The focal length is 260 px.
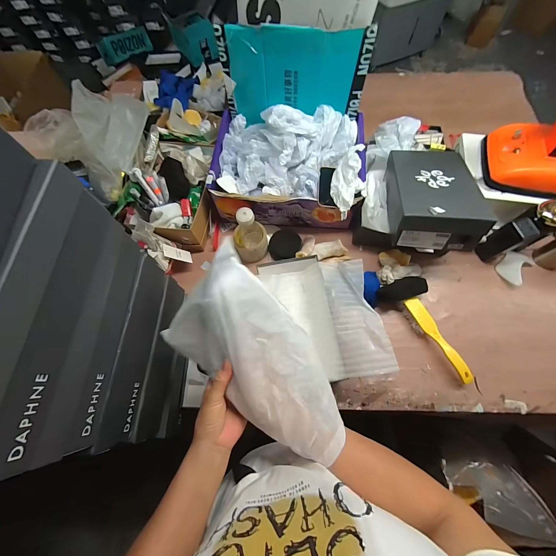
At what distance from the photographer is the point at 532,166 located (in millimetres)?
610

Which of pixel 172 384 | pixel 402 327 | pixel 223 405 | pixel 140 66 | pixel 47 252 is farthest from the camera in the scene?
pixel 140 66

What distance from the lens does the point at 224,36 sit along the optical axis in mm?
598

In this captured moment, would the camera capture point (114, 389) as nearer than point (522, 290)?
Yes

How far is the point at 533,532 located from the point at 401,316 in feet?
2.400

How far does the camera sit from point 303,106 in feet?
2.286

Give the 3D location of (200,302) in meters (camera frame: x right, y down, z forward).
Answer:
(-0.108, 0.034, 0.357)

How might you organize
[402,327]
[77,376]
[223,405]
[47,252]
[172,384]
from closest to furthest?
1. [47,252]
2. [77,376]
3. [223,405]
4. [172,384]
5. [402,327]

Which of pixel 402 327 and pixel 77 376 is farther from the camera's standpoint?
pixel 402 327

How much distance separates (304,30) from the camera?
0.553 m

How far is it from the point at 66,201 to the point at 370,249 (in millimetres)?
661

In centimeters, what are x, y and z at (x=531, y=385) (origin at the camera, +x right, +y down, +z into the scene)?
(59.1, 25.0, 60.0)

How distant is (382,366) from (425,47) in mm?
2581

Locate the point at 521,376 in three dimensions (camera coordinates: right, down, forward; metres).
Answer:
(0.576, 0.234, 0.610)

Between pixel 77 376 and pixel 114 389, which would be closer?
pixel 77 376

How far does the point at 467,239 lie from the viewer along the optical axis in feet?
1.856

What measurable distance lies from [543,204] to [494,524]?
34.72 inches

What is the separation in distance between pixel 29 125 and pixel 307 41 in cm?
84.3

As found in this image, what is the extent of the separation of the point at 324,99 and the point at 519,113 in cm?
75.6

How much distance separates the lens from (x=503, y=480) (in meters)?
0.800

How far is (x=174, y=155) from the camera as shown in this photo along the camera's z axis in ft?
2.622

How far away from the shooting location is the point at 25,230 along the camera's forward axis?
0.244 meters

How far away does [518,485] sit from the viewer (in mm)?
771
